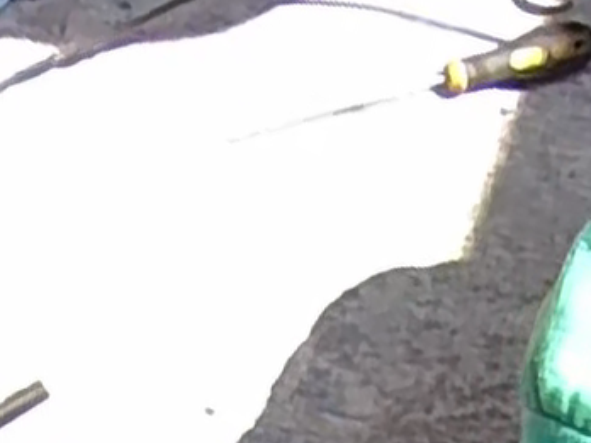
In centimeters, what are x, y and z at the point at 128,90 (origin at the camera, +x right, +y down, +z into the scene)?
(-8.7, -6.8, 60.5)

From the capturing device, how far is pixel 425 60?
623 mm

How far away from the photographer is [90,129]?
592mm

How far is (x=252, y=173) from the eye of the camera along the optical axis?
590 mm

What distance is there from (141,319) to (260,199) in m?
0.086

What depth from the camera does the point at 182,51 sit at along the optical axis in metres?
0.615

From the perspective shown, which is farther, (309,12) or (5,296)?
(309,12)

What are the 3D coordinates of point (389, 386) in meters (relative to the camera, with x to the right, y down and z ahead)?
(0.044, 0.077, 0.552)

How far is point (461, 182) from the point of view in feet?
1.966

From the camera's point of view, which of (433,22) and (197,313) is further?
(433,22)

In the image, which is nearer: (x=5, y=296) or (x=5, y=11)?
(x=5, y=296)

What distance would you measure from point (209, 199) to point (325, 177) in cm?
6.1

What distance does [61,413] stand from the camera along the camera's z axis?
1.755 ft

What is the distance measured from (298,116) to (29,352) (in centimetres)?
18.2

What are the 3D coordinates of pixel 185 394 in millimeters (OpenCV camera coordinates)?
(-51, 81, 544)

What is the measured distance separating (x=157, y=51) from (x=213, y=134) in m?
0.060

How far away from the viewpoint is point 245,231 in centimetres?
58.0

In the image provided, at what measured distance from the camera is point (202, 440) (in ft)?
1.754

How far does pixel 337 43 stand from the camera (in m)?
0.633

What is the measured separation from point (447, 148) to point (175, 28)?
0.159 metres

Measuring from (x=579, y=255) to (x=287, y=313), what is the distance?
0.892ft
